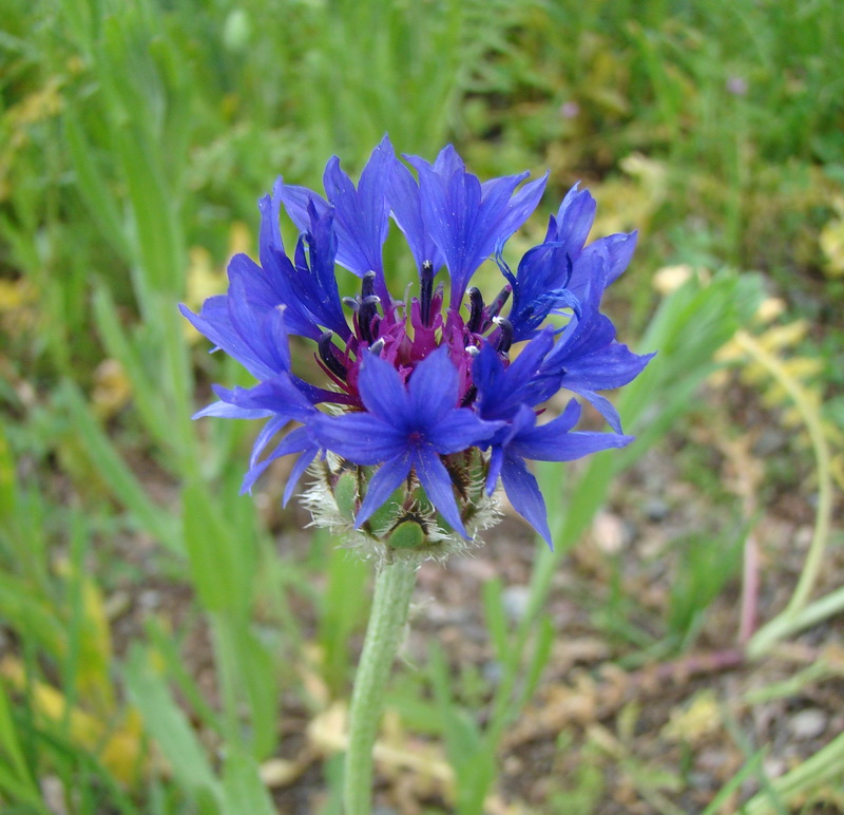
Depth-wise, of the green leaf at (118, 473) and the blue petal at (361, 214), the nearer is the blue petal.
